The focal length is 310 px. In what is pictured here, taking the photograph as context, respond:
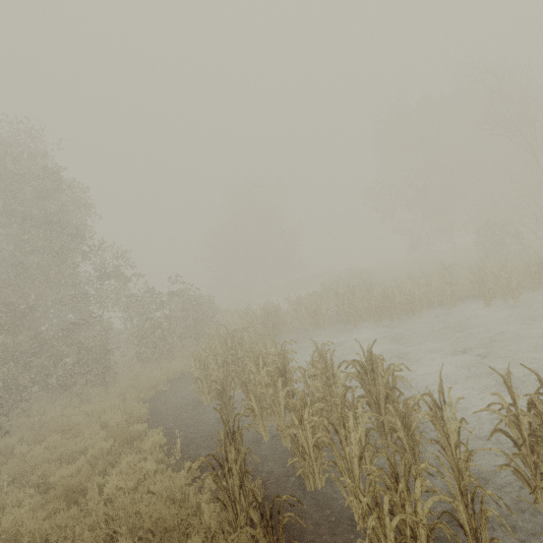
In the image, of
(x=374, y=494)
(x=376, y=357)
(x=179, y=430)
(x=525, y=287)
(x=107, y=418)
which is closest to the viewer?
(x=374, y=494)

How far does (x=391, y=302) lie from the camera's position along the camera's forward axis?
15.1 m

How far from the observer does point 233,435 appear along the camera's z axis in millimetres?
5319

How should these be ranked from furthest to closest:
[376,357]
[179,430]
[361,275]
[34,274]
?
1. [361,275]
2. [34,274]
3. [179,430]
4. [376,357]

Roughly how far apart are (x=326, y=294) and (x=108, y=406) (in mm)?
13439

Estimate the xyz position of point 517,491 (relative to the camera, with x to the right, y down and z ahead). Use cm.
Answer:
(347, 310, 469)

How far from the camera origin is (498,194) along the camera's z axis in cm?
3125

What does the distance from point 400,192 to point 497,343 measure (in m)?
31.9

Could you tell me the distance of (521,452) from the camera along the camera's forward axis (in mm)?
3479

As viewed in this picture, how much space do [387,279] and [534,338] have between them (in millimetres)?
18048

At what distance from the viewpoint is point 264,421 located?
24.4ft

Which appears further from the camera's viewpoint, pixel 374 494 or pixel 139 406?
pixel 139 406

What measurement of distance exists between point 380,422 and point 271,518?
305 cm

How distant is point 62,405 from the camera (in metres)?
13.0

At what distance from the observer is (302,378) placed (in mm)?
6750

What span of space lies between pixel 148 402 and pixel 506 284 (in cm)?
1480

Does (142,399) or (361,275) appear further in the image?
(361,275)

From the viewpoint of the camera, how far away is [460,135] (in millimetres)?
32439

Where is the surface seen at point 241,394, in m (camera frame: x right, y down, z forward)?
(-1.03, 4.15, 10.71)

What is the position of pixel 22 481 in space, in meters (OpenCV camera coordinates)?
(-6.04, 5.08, 7.55)

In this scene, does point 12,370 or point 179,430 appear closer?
point 179,430

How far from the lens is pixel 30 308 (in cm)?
1279

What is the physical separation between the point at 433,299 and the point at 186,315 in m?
13.8
